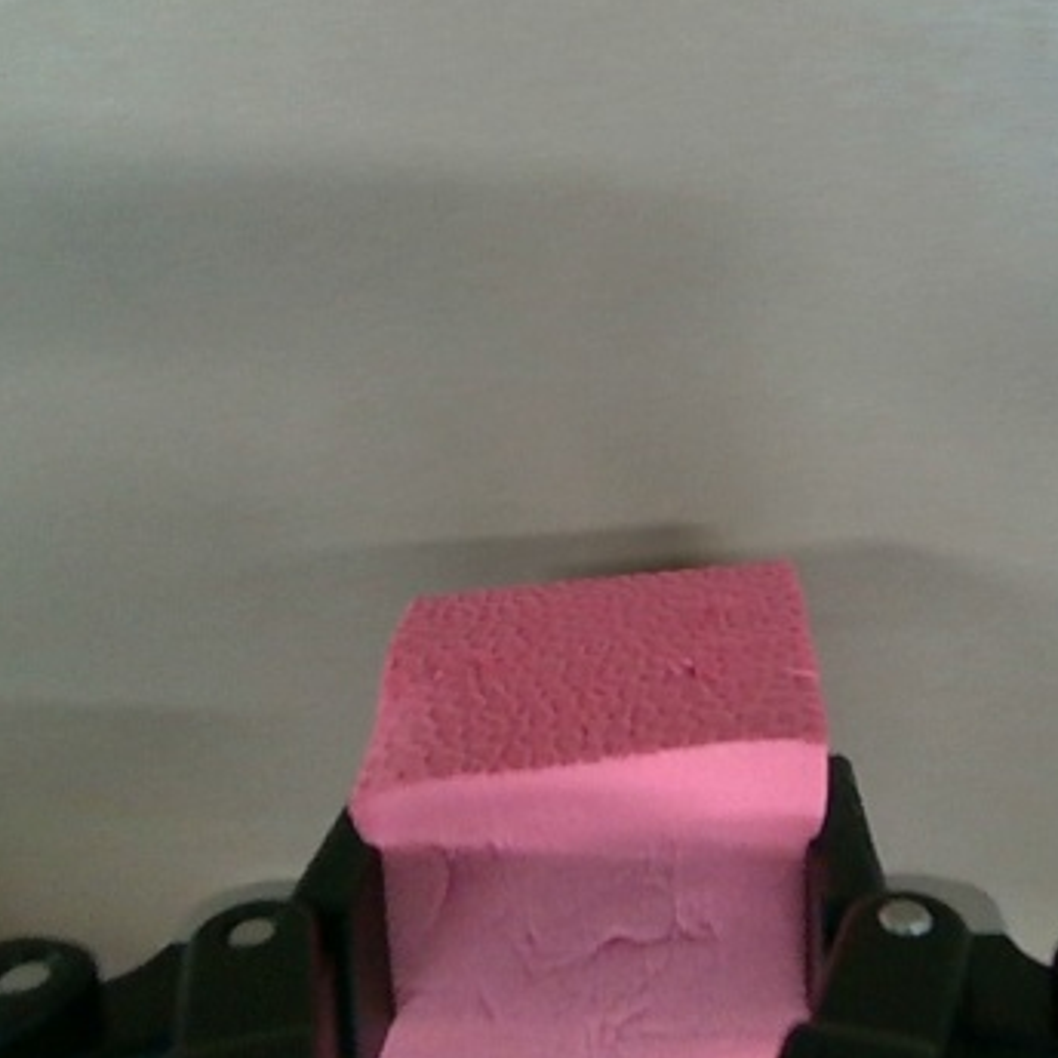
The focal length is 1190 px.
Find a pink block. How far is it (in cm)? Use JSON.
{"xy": [588, 798], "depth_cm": 13.1}
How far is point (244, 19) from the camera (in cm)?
19.9
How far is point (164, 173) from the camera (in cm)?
20.4
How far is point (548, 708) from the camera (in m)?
0.140
